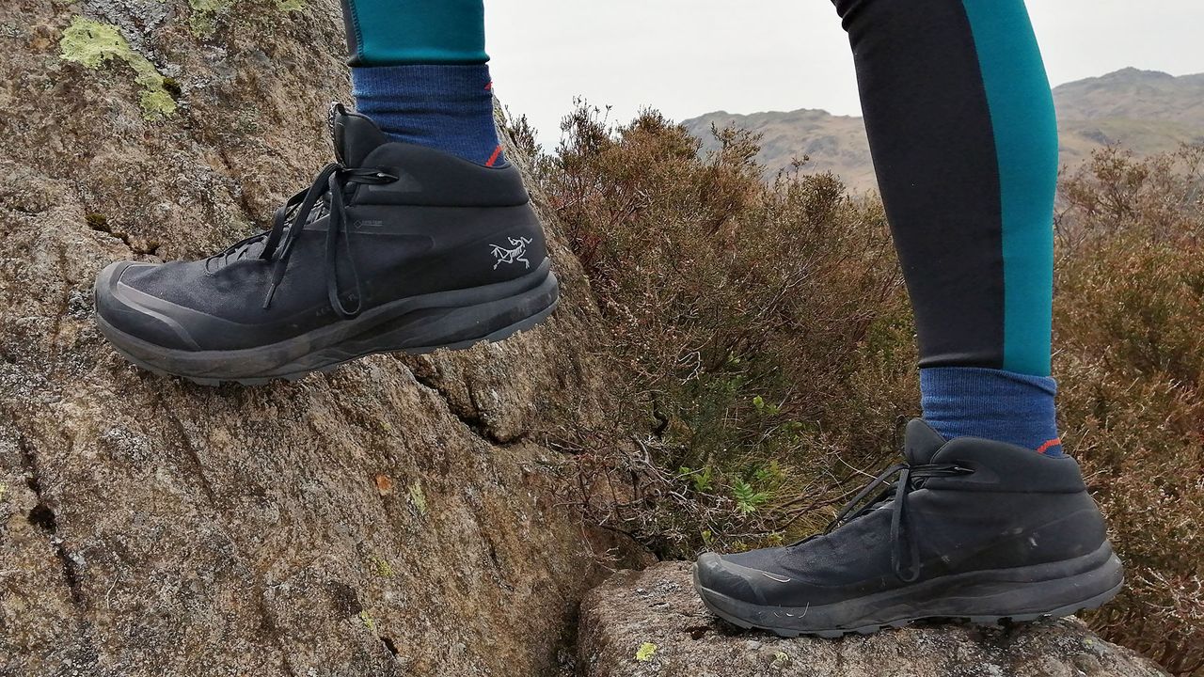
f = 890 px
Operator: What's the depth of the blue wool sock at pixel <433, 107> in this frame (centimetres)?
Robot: About 57 cm
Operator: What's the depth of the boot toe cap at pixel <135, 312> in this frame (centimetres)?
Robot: About 54 cm
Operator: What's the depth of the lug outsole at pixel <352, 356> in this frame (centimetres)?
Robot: About 58 cm
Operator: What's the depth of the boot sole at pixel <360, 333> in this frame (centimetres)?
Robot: About 58 cm
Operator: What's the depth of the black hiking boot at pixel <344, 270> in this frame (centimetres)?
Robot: About 57 cm
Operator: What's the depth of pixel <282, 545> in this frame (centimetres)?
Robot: About 58 cm
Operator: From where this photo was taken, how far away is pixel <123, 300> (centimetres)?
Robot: About 55 cm
